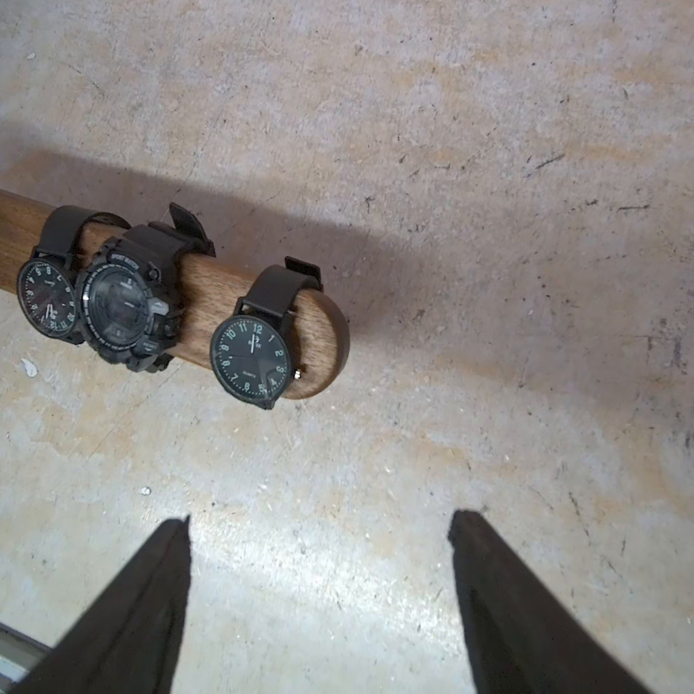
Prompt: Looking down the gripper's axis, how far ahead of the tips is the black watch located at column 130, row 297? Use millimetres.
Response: 113 mm.

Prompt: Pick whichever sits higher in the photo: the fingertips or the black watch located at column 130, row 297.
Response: The black watch located at column 130, row 297.

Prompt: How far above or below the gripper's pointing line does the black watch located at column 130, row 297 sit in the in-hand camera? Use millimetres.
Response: Up: 7 mm.

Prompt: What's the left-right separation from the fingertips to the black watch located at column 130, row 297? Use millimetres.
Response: Left: 87 mm.

